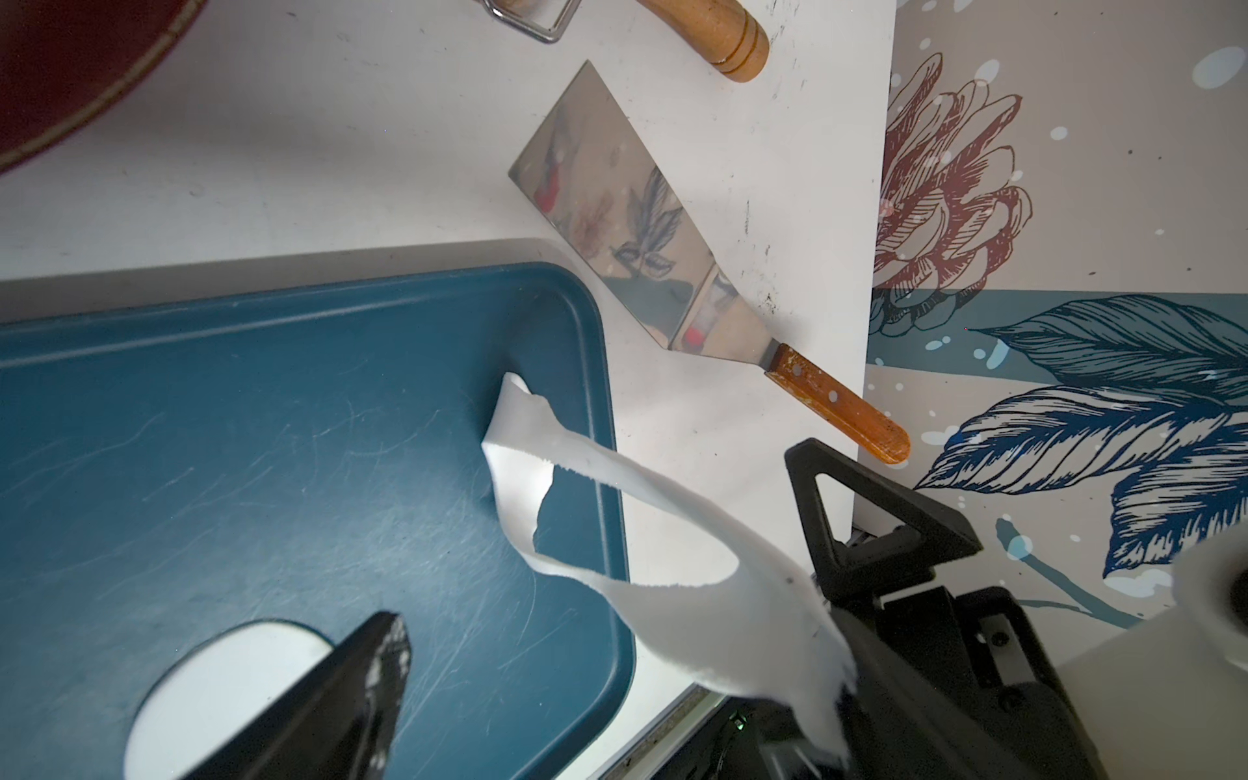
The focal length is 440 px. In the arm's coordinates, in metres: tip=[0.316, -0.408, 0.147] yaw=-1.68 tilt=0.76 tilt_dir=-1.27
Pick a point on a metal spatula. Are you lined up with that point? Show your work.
Metal spatula: pixel (587, 171)
Where the gripper would land if it went straight down: (427, 463)
Offset right in the picture ≈ 0.090 m
Offset up in the picture ≈ 0.123 m
Picture right, in the arm's axes = (cos(yaw), sin(yaw)) = (cos(-1.68), sin(-1.68)) = (-0.109, -0.994)
Picture up, in the arm's axes = (-sin(yaw), cos(yaw)) = (0.994, -0.109)
Move = offset right * picture right + offset up * picture up = 0.090 * (-0.109, -0.994) + 0.123 * (0.994, -0.109) = (0.112, -0.103) m
Target = tip + move = (0.316, -0.408) + (0.112, -0.103) = (0.428, -0.511) m
Length of the move = sqrt(0.112^2 + (-0.103)^2) = 0.152 m
Lined up (within 0.02 m)? 0.152 >= 0.02, so no
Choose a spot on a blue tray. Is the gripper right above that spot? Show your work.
Blue tray: pixel (244, 469)
Where the gripper would land if it went straight down: (427, 463)
Offset right in the picture ≈ -0.059 m
Offset up in the picture ≈ 0.012 m
Picture right, in the arm's axes = (cos(yaw), sin(yaw)) = (cos(-1.68), sin(-1.68)) = (-0.109, -0.994)
Picture up, in the arm's axes = (-sin(yaw), cos(yaw)) = (0.994, -0.109)
Move = offset right * picture right + offset up * picture up = -0.059 * (-0.109, -0.994) + 0.012 * (0.994, -0.109) = (0.018, 0.057) m
Target = tip + move = (0.316, -0.408) + (0.018, 0.057) = (0.334, -0.351) m
Length of the move = sqrt(0.018^2 + 0.057^2) = 0.060 m
Lined up (within 0.02 m)? 0.060 >= 0.02, so no
